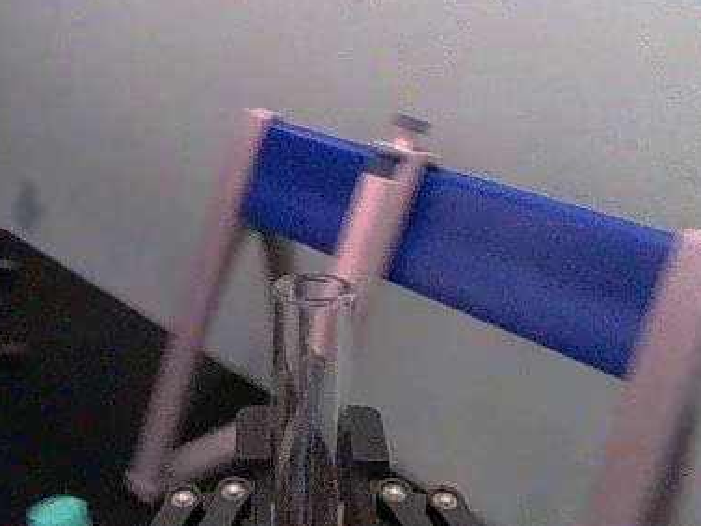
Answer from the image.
Comparing the point at (214, 417) with the point at (608, 283), the object at greater depth is the point at (214, 417).
Looking through the camera, the point at (294, 25) is about 578 millimetres away.
Measured from the camera, the point at (489, 413) is 538 millimetres away.
When the point at (71, 158) and the point at (499, 417) are compared by distance to the camera, the closer is the point at (499, 417).
Seen from the camera, the point at (480, 426) lies at a depth of 545 millimetres.
From the point at (294, 25) to the point at (480, 426) it is 338 millimetres.
